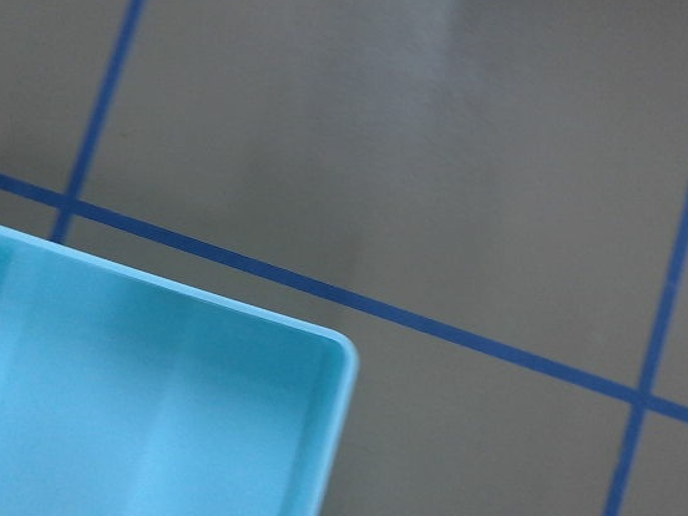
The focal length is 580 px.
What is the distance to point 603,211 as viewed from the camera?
15.78 inches

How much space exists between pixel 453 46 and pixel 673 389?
0.913 ft

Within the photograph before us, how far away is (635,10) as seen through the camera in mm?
413

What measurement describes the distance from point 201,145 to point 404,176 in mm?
143

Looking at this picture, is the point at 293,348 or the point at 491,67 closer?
the point at 293,348

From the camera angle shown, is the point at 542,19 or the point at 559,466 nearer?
the point at 559,466

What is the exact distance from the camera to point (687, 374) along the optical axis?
0.393 meters

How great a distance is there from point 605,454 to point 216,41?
0.389 metres

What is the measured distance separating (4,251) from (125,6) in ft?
0.625

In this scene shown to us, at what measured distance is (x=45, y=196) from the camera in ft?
1.283

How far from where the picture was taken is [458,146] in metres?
0.403

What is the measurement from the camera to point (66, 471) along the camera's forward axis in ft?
1.216

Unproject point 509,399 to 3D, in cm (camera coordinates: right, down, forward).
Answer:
(11.1, 9.5, 38.9)

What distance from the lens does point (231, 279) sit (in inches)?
15.37

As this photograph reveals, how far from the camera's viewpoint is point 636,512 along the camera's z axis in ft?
1.261

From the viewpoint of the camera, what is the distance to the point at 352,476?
0.382m

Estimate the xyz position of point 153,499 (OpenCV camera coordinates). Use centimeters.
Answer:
(-12.4, 15.8, 37.1)

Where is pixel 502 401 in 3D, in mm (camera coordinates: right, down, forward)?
(106, 97, 389)

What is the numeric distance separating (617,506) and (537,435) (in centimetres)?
6.9

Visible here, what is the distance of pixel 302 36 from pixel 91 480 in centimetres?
33.4
